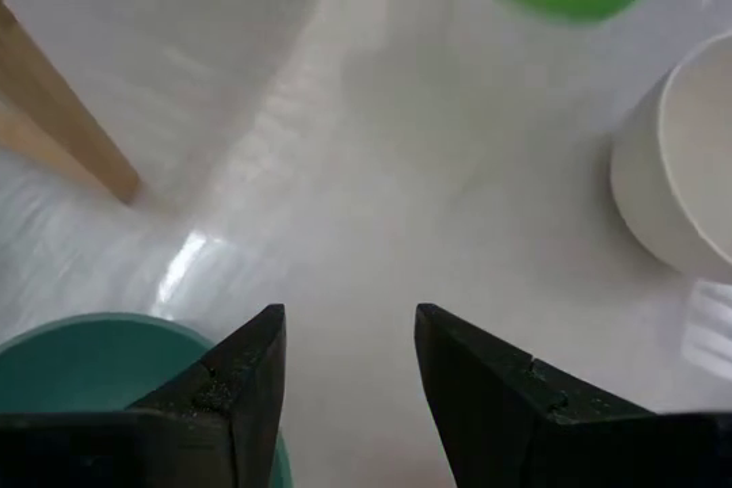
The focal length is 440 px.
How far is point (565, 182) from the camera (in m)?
0.313
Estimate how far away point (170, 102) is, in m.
0.287
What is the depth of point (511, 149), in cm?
31.2
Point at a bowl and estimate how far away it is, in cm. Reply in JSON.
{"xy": [670, 195], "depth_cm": 24.1}
